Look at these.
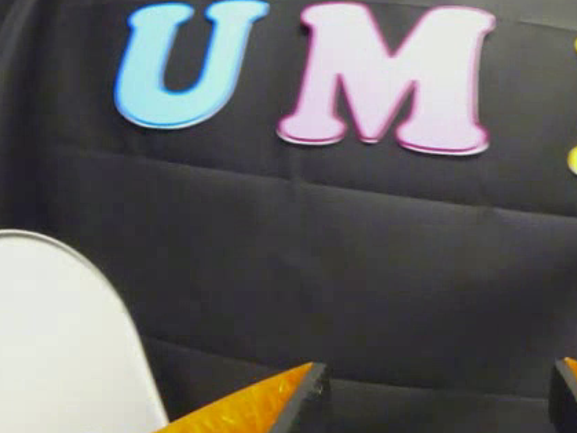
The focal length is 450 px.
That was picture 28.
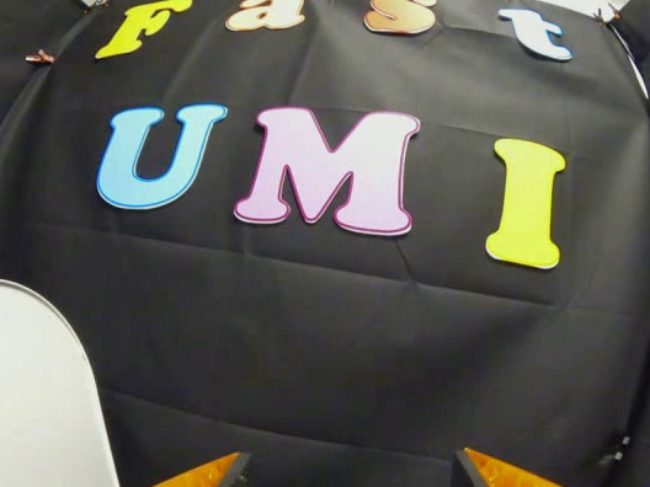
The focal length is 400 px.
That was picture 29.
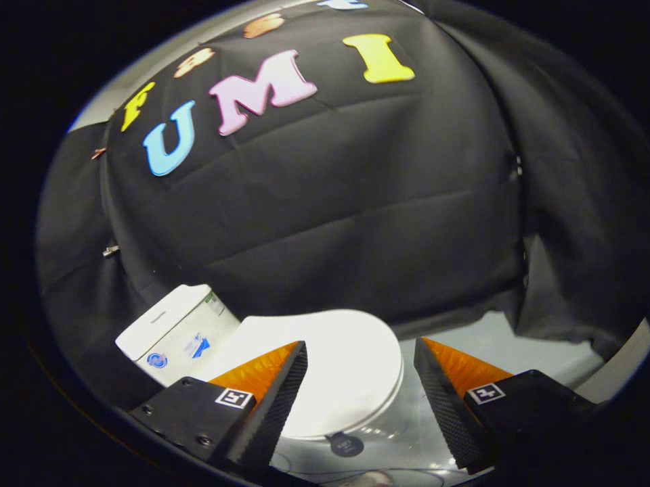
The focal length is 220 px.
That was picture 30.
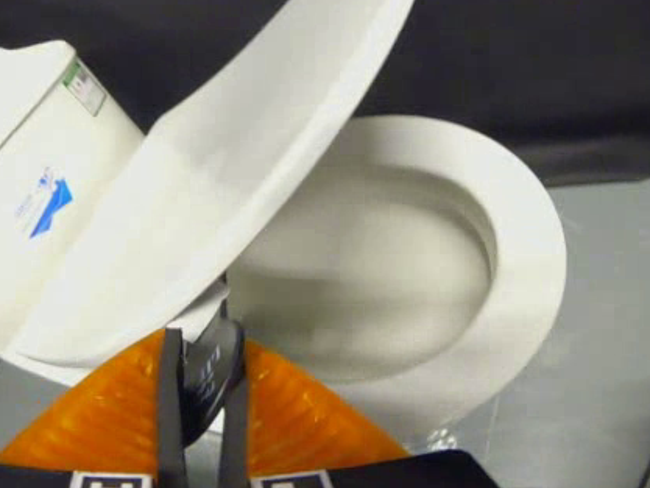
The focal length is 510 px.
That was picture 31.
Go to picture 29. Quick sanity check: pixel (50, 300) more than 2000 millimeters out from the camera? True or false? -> False
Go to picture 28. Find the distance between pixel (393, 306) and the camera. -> About 722 millimeters
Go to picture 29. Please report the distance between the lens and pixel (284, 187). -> About 858 millimeters
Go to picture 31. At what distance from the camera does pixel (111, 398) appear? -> About 109 millimeters
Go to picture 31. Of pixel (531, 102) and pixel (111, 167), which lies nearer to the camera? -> Pixel (111, 167)
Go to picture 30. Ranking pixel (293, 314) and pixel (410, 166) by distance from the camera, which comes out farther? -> Pixel (293, 314)
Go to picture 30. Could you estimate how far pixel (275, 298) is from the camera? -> About 819 millimeters
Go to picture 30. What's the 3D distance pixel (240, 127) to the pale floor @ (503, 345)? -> About 1200 millimeters
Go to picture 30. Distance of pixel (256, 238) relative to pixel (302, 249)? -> About 173 millimeters
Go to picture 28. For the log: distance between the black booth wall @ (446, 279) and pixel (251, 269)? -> About 339 millimeters
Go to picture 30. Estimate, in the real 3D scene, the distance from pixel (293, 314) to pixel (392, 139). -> About 793 millimeters
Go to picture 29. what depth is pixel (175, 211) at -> About 873 millimeters
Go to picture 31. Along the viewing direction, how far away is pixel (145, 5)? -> About 657 millimeters
